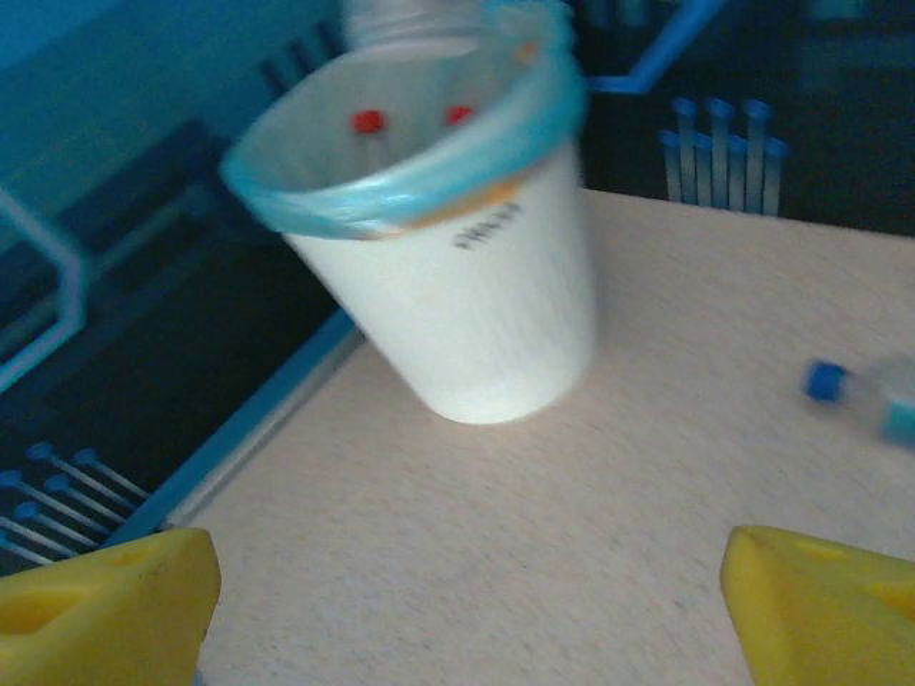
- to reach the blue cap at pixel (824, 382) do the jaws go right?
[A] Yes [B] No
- A
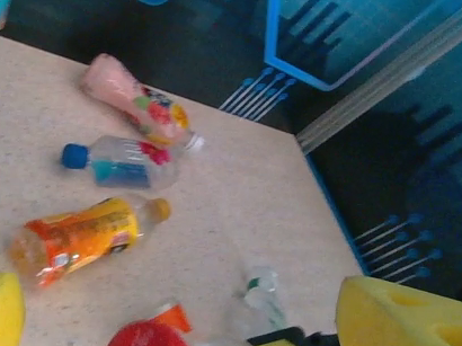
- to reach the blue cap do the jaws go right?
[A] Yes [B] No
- B
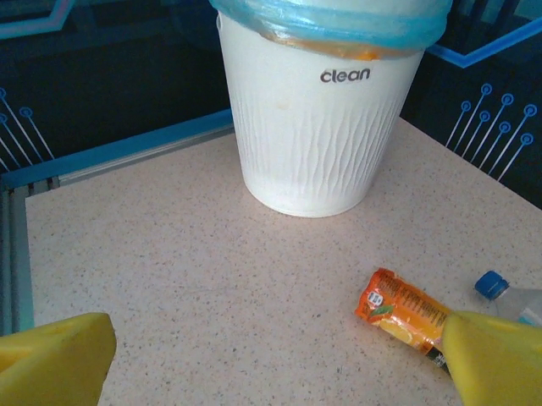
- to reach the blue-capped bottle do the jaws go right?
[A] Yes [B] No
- A
